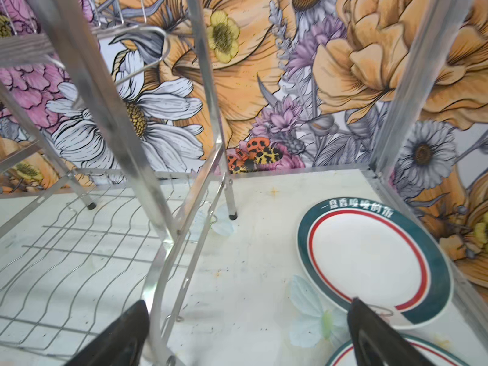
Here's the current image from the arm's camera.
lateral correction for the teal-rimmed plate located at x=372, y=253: right
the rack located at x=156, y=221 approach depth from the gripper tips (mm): 63
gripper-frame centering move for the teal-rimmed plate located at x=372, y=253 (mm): 194 right, then 137 down
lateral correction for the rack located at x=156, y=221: left
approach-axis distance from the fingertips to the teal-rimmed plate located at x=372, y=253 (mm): 186
